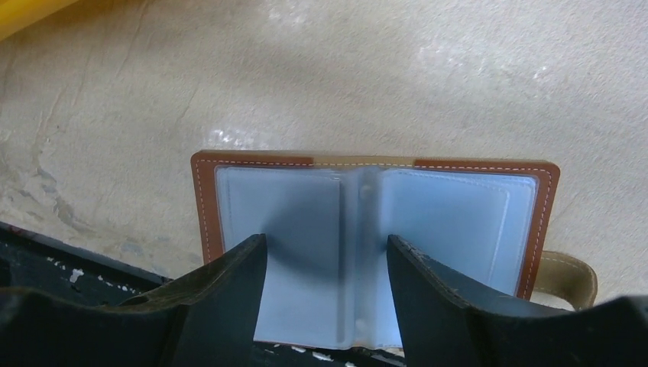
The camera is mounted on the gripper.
Question: Report the depth value at point x=287, y=314.
Answer: I'd estimate 16.7 centimeters.

Question: Tell me how far into the scene point x=199, y=65 sits, measured from the camera.
Answer: Maybe 14.0 centimeters.

Question: point x=42, y=33 further from lens than point x=150, y=259
Answer: nope

